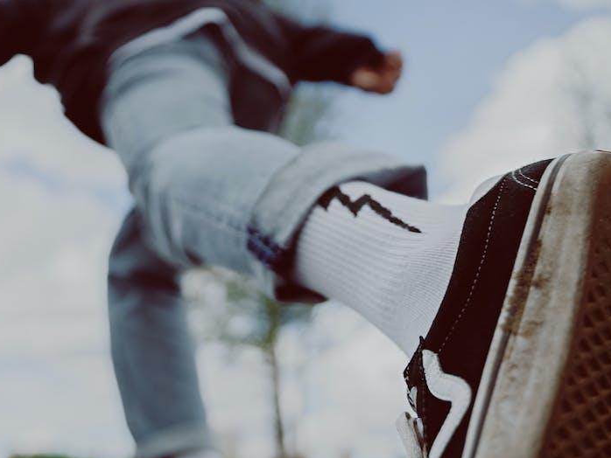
In the real scene, the white crew sock @ x=381, y=256 and the rolled jean cuff @ x=301, y=199 are separated by 9.4 cm, point to point.
In camera coordinates, the side stripe logo on shoe has a depth of 71.1 cm.
The camera's distance to the surface at x=251, y=53 is greater than its distance to the white crew sock @ x=381, y=256 by 39.1 cm.
